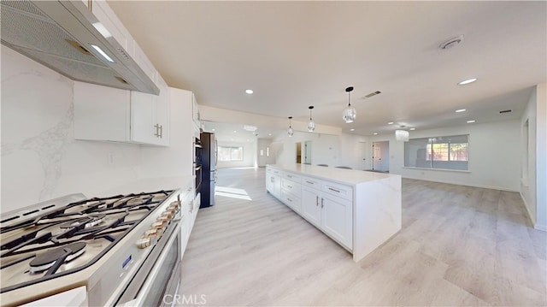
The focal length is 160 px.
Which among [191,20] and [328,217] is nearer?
[191,20]

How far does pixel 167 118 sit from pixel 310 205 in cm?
239

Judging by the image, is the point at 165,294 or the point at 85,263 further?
the point at 165,294

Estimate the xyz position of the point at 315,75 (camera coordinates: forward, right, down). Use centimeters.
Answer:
(230, 61, -112)

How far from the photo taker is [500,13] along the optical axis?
126 cm

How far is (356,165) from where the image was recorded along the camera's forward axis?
8.72 meters

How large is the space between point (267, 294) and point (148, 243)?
3.69ft

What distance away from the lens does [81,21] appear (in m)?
0.75

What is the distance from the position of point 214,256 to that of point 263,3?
2472mm

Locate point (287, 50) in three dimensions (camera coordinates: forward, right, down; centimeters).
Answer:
(175, 15, -111)

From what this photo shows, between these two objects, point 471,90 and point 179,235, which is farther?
point 471,90

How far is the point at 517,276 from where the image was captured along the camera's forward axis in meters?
1.55

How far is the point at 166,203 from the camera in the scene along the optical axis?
3.92ft

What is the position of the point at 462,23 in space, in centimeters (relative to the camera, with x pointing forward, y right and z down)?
(136, 160, -110)

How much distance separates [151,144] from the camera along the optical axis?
71.6 inches

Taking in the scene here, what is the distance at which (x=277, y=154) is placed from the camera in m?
12.0

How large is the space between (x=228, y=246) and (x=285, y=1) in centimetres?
255

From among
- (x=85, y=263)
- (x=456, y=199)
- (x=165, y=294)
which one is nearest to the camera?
(x=85, y=263)

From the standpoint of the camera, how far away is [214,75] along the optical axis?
234 centimetres

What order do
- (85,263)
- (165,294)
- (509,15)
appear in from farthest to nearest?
(509,15) → (165,294) → (85,263)

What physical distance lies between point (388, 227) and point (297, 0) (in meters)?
2.71

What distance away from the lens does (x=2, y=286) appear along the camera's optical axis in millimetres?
400

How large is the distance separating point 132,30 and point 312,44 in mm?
1688
